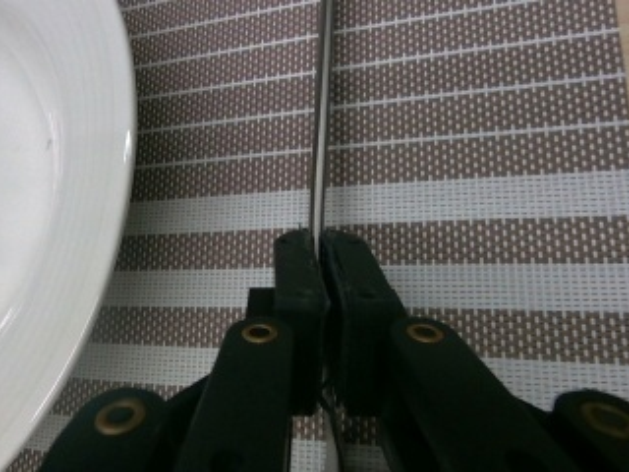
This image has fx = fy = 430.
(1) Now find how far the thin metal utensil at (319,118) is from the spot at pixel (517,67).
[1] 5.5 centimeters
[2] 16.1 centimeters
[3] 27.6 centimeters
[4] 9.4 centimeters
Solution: 1
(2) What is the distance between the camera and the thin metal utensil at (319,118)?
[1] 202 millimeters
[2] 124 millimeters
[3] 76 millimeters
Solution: 2
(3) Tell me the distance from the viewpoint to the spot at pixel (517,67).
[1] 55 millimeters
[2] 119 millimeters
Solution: 2
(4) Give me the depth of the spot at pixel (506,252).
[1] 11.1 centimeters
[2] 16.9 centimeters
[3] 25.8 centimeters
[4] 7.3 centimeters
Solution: 1
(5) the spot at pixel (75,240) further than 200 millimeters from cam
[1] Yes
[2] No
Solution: 2
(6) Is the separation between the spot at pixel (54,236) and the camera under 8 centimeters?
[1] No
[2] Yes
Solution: 1
